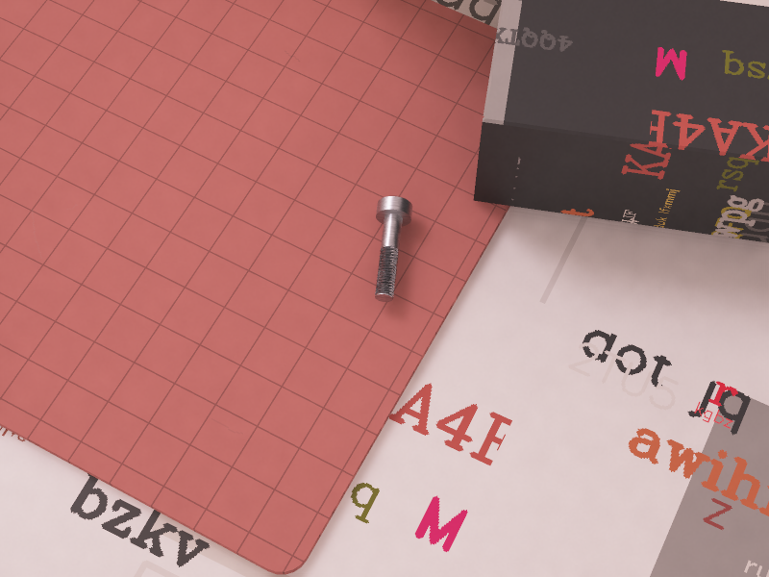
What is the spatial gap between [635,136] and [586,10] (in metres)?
0.047

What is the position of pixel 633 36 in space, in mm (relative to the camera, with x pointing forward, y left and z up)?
(426, -76, 77)

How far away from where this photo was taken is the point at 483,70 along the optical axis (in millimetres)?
479

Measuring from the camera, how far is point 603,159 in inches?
16.56

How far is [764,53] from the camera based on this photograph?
1.389 ft

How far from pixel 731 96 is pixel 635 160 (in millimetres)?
34

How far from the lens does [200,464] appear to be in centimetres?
41.6

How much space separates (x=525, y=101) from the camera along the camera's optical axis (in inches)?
16.37

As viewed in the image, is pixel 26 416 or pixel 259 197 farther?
pixel 259 197

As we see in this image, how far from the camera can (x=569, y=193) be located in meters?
0.442

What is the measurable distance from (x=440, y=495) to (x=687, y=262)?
0.112 m

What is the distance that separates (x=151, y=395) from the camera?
0.426 metres

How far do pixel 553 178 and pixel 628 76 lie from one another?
3.9 cm

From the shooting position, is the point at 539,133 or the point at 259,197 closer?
the point at 539,133

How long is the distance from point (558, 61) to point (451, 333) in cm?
9.0

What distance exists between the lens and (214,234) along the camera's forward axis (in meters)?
0.451

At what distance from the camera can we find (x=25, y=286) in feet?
1.452

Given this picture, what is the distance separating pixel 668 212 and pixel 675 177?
0.021 m

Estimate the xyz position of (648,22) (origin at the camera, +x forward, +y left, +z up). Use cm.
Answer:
(42.9, -8.1, 8.1)

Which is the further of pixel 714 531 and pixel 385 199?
pixel 385 199

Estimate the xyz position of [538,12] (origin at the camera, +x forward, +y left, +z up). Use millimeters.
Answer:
(430, -47, 85)
